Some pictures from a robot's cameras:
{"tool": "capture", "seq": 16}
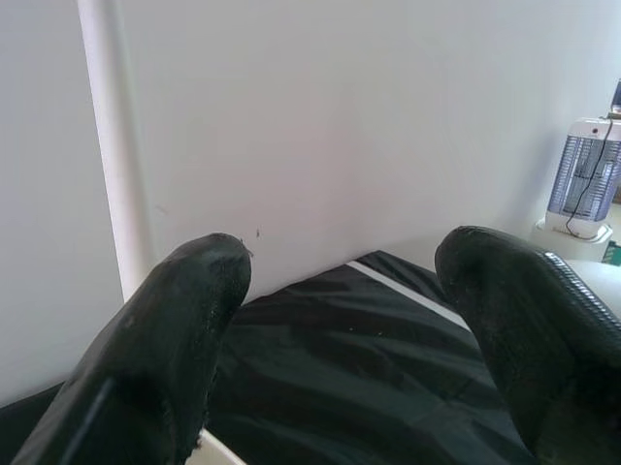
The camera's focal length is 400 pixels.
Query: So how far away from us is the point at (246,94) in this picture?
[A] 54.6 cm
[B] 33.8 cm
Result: A
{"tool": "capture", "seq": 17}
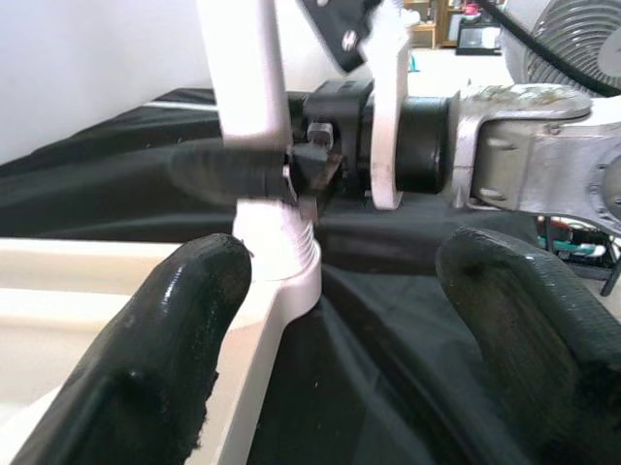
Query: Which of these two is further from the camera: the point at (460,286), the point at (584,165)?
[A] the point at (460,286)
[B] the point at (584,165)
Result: B
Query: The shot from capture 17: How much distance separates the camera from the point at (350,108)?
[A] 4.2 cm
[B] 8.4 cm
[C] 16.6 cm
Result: C
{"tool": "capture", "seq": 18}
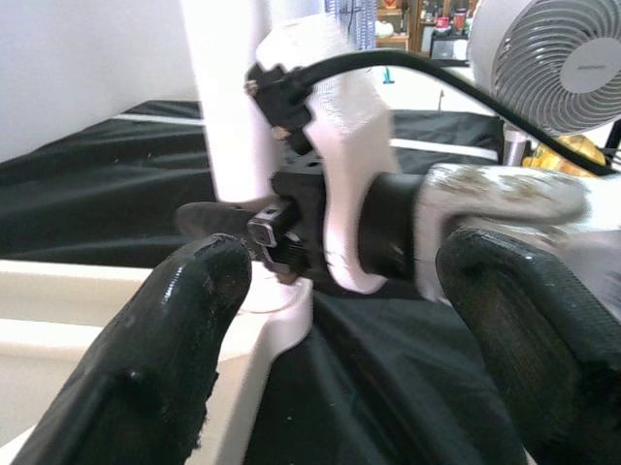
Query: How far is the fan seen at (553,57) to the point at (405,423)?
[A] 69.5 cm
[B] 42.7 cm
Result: B
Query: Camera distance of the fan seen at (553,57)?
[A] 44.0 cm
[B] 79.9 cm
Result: A
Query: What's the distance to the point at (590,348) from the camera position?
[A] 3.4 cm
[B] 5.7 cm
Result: B
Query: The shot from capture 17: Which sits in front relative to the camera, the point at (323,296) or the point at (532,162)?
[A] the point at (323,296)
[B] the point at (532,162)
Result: B
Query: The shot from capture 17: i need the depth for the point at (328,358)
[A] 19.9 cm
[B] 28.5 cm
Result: B
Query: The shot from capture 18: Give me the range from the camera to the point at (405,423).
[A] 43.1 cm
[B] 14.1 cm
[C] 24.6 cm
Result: C
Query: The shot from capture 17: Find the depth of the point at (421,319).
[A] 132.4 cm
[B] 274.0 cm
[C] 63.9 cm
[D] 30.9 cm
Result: D
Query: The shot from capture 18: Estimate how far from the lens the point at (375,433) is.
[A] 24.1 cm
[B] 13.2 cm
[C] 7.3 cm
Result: A
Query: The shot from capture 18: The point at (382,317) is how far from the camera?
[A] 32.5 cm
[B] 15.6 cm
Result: A
